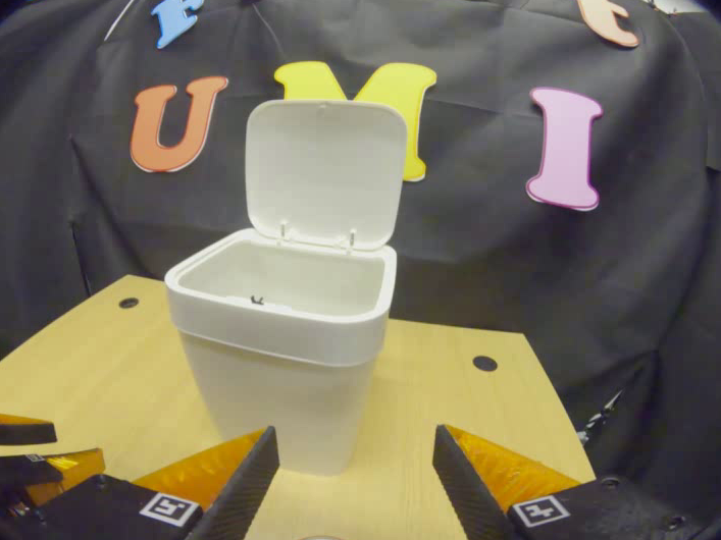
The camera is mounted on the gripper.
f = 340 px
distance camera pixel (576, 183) I'd estimate 53.1 centimeters.
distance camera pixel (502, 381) I'd estimate 55.8 centimeters.
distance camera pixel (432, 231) I'd estimate 65.5 centimeters.
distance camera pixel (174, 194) I'd estimate 70.5 centimeters.
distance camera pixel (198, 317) I'd estimate 23.9 centimeters.
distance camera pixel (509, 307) I'd estimate 70.4 centimeters.
